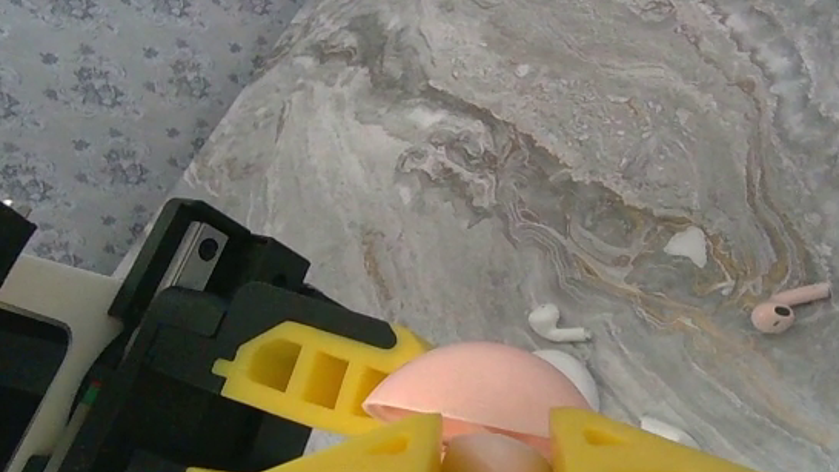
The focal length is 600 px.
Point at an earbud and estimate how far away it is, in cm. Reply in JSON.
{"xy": [773, 315], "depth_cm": 23.5}
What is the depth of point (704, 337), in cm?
26.0
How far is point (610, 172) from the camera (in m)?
0.327
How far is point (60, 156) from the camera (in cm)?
59.3
